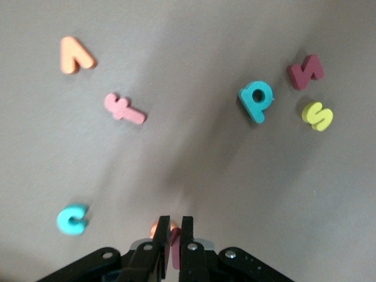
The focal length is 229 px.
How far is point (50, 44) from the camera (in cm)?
16.8
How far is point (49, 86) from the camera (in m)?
0.174
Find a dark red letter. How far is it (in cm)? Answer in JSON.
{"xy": [305, 71], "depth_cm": 18.5}
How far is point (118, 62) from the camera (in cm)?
17.5
